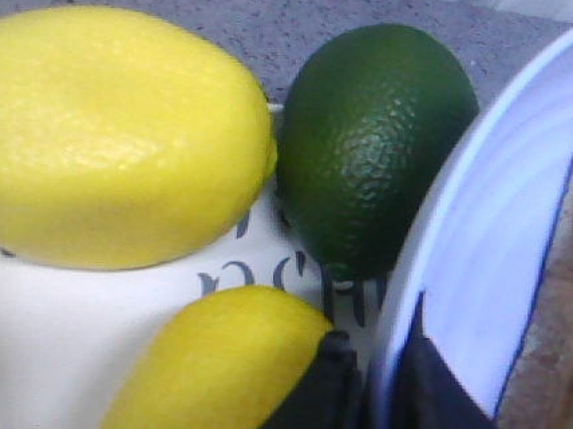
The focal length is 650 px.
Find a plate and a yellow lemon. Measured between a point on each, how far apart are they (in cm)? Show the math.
Plate: pixel (479, 234), depth ~ 16.5 cm
Yellow lemon: pixel (113, 134), depth ~ 14.7 cm
Gap across the image ~ 8.8 cm
Depth gap = 16.5 - 14.7 = 1.8 cm
Straight-line distance = sqrt(gap across the image**2 + depth gap**2) = sqrt(8.8**2 + 1.8**2) = 9.0 cm
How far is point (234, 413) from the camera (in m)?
0.130
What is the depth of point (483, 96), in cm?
33.1
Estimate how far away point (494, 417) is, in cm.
16.8
